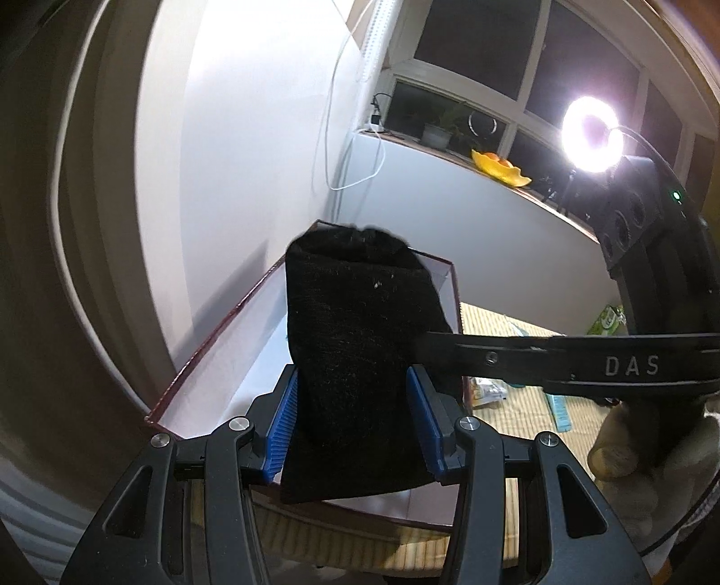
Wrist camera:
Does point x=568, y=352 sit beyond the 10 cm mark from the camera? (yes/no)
No

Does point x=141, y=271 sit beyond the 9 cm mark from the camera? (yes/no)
Yes

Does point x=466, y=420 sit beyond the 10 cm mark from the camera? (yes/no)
No

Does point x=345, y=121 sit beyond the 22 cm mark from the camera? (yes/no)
Yes

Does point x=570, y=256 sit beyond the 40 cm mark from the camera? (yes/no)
Yes

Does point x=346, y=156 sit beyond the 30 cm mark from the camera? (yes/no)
Yes

